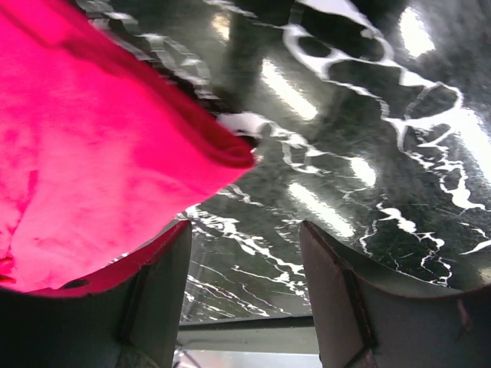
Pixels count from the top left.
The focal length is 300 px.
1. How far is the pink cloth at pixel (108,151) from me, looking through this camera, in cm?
15.6 cm
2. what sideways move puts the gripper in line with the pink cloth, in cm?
7.1 cm to the left
